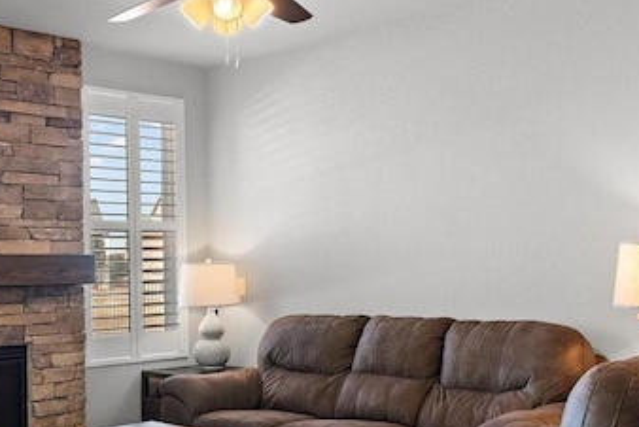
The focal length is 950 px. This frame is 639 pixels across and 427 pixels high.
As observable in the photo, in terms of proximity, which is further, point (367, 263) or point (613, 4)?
point (367, 263)

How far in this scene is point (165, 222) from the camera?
20.2ft

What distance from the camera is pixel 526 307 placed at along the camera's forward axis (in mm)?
4852

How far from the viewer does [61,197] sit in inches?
215

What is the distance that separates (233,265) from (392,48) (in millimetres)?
1644

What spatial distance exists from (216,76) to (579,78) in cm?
258

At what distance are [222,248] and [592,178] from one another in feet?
8.45

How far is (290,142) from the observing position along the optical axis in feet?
19.5

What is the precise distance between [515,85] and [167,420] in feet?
8.14

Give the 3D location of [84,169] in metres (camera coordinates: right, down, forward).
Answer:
(-1.43, -0.27, 5.66)

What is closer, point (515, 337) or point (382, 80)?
point (515, 337)

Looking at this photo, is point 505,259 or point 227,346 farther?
point 227,346

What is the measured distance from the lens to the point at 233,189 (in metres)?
6.24

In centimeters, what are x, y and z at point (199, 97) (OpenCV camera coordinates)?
(-82, -79, 642)

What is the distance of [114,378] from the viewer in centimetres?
575

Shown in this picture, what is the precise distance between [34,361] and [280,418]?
1.49 metres

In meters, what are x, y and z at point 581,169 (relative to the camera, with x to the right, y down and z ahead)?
(1.23, -0.21, 4.68)

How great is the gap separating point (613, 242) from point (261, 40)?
2.32 metres

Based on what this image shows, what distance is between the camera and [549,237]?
4.77 m

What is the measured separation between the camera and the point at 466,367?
4636 millimetres

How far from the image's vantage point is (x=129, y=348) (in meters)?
5.89
